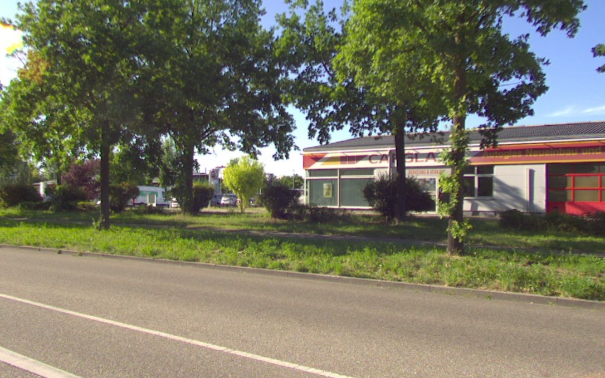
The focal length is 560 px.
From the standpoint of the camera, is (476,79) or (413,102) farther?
(413,102)

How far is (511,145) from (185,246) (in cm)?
2140

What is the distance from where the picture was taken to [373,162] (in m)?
34.8

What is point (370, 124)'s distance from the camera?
22526mm

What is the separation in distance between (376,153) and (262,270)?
23618 mm

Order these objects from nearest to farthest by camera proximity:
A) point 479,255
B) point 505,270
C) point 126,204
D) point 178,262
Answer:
point 505,270
point 479,255
point 178,262
point 126,204

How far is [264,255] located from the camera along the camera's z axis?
1339 centimetres

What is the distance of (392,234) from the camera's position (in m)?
19.7

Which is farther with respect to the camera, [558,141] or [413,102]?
[558,141]

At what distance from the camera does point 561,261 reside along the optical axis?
11791 millimetres

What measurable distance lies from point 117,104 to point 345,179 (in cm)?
2189

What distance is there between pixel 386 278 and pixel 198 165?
908 cm

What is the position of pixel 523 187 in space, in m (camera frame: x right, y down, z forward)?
(11.34, -0.08, 30.33)

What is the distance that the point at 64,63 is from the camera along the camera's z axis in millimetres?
16091

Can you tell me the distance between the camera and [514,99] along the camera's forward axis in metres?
20.1

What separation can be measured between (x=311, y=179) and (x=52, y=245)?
22.4 m

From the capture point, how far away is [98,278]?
1072 centimetres

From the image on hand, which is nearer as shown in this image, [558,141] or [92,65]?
[92,65]

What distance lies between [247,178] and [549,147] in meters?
19.3

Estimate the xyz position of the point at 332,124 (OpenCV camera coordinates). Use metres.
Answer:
(1.29, -2.77, 24.91)

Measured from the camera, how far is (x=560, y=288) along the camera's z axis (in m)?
9.71

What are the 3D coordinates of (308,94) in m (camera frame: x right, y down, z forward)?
(0.19, -3.47, 21.12)

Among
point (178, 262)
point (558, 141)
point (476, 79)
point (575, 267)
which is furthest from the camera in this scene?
point (558, 141)
